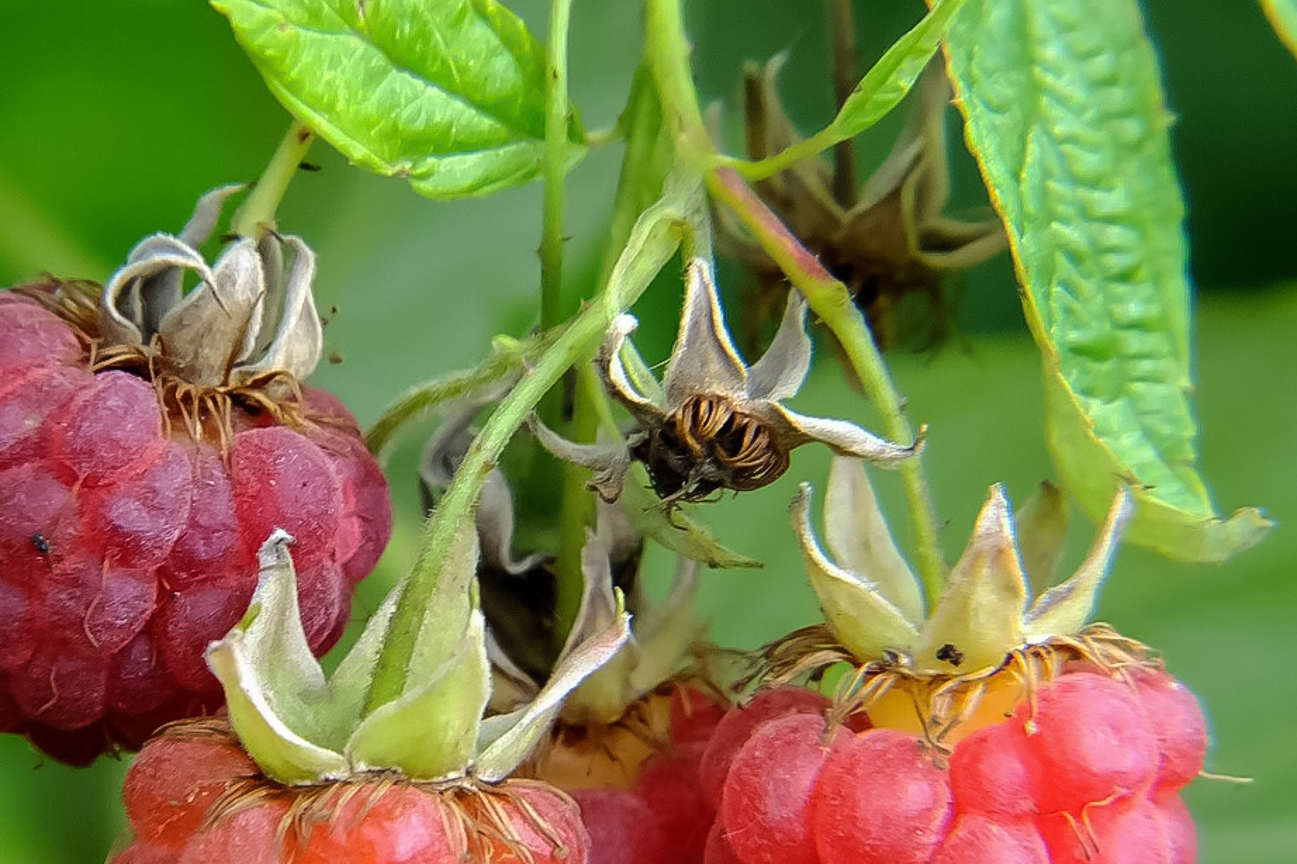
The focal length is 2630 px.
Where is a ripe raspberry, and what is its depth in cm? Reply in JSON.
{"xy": [111, 490], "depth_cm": 9.7}
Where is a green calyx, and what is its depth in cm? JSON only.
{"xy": [397, 726], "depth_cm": 9.2}
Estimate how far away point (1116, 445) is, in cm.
10.2
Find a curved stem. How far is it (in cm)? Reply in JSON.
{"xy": [494, 442], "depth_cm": 9.4}
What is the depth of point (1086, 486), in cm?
10.6
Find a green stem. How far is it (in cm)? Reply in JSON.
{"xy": [556, 232], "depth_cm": 10.1}
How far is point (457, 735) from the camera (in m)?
0.093
